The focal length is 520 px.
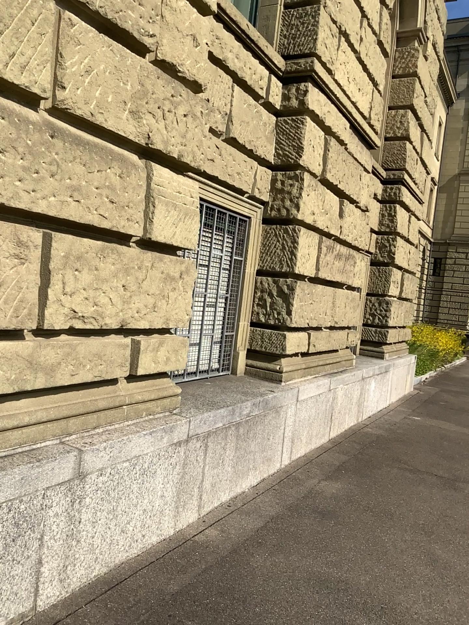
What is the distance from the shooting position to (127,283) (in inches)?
112

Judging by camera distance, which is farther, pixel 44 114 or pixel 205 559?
pixel 205 559

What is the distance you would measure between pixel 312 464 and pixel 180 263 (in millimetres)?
2688

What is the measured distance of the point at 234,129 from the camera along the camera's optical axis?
4.29 m

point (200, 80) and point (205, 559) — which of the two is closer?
point (205, 559)

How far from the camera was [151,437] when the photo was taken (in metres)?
2.98

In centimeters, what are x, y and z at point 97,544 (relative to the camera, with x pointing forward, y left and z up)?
(265, 69, -121)

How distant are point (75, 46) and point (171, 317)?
1557mm

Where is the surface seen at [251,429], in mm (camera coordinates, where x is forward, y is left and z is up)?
(4188, -145, -997)

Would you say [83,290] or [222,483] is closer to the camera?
[83,290]

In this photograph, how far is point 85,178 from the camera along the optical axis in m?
2.49

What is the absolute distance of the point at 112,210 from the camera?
8.78ft

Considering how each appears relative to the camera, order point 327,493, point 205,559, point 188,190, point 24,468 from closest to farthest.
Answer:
point 24,468, point 205,559, point 188,190, point 327,493

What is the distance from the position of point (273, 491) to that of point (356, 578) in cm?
125

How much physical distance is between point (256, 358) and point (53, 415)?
2.70 meters

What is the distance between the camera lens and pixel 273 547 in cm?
319

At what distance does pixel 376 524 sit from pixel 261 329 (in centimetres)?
197

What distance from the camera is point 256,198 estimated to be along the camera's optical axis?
4938mm

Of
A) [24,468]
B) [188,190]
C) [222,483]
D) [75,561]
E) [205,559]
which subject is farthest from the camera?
[222,483]

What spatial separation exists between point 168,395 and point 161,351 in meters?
0.34

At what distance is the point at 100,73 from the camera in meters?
2.56

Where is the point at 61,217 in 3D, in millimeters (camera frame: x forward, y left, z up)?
(2404, 795, 408)

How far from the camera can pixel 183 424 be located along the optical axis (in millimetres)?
3234
